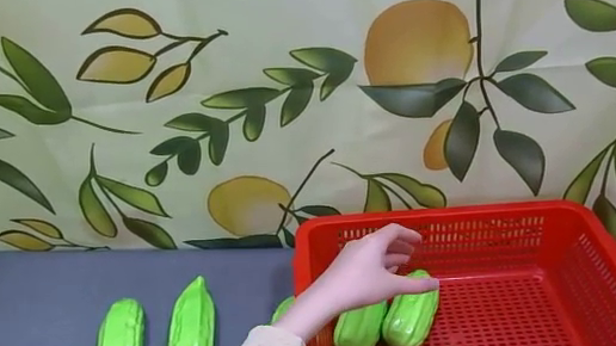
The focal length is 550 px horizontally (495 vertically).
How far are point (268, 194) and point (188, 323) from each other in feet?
0.644

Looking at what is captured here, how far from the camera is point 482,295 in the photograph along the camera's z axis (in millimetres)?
664

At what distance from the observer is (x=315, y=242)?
630mm

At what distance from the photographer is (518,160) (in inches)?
25.45

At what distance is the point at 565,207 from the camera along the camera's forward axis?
63.7 centimetres

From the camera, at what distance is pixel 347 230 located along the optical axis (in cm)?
64.9

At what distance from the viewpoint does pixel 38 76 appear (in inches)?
21.89

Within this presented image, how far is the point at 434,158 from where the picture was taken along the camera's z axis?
0.627 metres

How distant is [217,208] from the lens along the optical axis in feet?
2.351

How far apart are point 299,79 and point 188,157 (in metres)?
0.181

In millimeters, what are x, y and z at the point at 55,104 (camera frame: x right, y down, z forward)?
(-261, -78, 583)

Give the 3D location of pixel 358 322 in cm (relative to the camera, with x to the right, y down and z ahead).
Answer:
(5.5, 18.1, 58.9)

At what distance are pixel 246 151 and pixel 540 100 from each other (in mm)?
331

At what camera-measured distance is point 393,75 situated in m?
0.544

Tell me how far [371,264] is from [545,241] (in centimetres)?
30.5

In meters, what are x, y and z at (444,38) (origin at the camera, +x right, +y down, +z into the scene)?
(0.123, -0.134, 0.501)
